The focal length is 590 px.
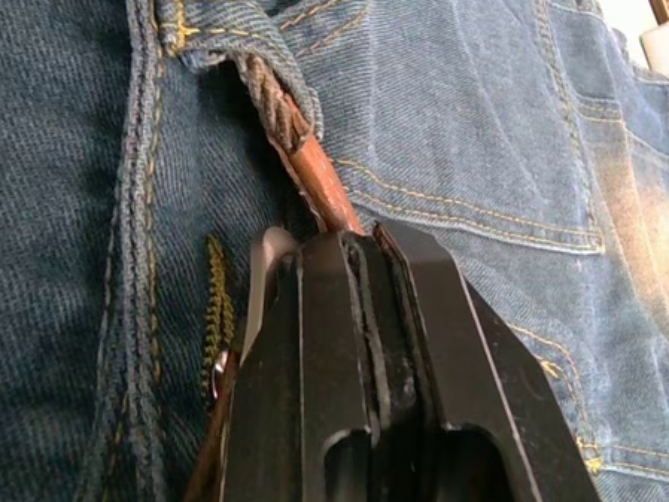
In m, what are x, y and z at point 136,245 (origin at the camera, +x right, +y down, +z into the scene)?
(-0.031, -0.001, 0.089)

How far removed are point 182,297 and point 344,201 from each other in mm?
33

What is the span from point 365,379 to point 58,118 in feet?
0.211

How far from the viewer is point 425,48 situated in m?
0.191

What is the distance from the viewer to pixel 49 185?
8.6 cm

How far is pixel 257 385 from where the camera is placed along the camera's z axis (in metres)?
0.061

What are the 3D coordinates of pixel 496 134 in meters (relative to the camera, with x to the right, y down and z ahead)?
(0.058, -0.042, 0.207)

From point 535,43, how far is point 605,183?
8.0 cm

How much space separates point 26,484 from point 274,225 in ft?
0.185

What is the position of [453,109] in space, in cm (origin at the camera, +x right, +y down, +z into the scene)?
(4.0, -4.8, 19.4)

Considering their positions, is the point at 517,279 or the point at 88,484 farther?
the point at 517,279

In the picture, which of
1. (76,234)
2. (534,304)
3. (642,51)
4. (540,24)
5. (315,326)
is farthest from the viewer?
(642,51)

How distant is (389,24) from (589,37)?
0.206 m

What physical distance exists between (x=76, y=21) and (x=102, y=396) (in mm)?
62

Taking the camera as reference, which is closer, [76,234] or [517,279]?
[76,234]

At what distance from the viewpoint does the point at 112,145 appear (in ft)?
0.305

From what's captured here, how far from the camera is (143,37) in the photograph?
0.310 ft

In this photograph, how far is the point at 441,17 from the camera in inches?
7.99

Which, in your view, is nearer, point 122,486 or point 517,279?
point 122,486

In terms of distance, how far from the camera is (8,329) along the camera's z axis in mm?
78

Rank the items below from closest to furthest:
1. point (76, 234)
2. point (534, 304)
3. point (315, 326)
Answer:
1. point (315, 326)
2. point (76, 234)
3. point (534, 304)

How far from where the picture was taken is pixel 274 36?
0.339ft

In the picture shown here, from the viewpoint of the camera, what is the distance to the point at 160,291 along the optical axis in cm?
9.0
